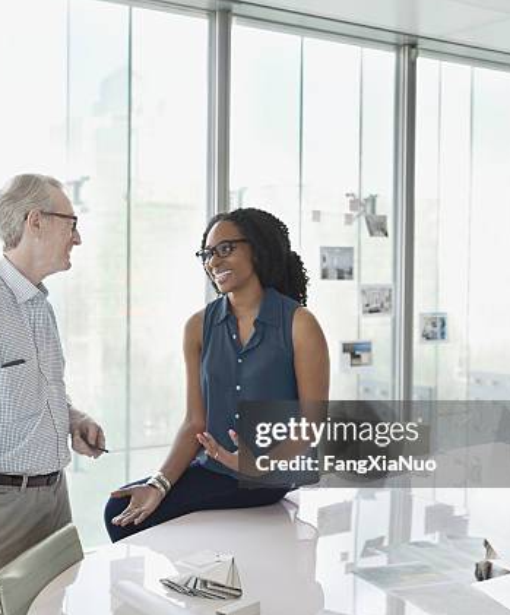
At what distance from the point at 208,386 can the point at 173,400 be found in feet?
4.55

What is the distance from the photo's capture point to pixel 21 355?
249 centimetres

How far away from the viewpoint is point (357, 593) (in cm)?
197

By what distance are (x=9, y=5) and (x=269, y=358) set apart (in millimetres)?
1908

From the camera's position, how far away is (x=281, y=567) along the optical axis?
2130mm

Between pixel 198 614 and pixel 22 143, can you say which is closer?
pixel 198 614

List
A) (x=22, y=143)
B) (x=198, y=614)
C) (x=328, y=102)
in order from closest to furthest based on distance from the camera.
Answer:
(x=198, y=614) → (x=22, y=143) → (x=328, y=102)

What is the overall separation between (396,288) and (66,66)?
215 centimetres

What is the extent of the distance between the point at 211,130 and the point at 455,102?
164 centimetres

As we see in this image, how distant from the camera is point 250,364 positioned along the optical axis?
2.76 meters

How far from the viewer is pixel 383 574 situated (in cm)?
208

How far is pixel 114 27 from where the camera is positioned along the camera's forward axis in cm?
388

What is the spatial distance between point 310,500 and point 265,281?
72cm

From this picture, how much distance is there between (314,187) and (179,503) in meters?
2.28

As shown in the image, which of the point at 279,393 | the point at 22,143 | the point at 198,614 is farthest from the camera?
the point at 22,143

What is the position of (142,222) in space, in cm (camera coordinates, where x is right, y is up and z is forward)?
(-50, 38, 405)

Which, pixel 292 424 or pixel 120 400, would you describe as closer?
pixel 292 424

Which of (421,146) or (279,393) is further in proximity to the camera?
(421,146)

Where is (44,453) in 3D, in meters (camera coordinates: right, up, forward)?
(-0.58, -0.40, 2.51)

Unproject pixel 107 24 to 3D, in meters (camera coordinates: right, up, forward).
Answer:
(-0.63, 1.21, 3.86)

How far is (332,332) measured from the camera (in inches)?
186

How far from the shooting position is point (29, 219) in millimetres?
2553

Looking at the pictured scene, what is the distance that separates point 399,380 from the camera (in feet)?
16.3
